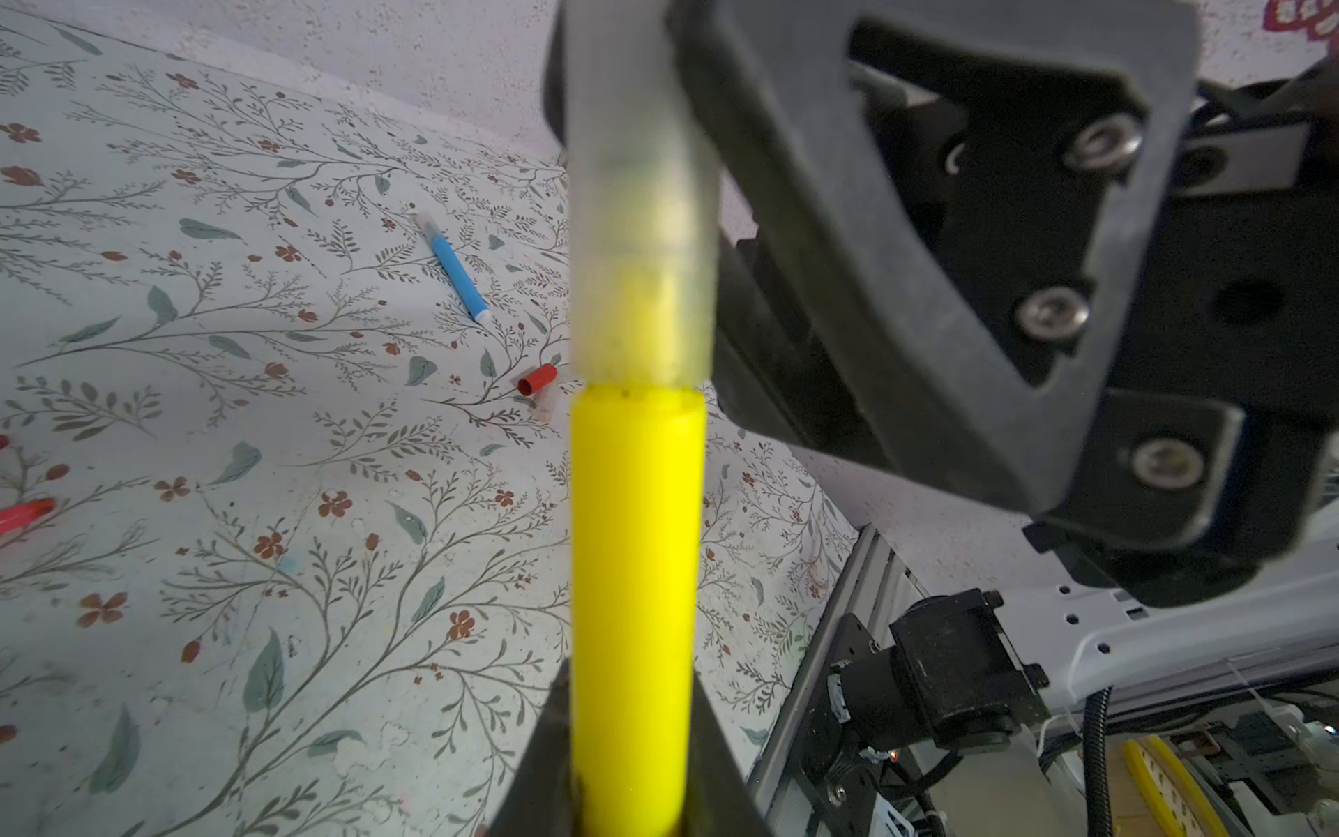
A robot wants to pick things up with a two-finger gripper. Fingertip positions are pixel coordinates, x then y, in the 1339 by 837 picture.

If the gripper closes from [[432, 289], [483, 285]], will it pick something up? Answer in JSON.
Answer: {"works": true}

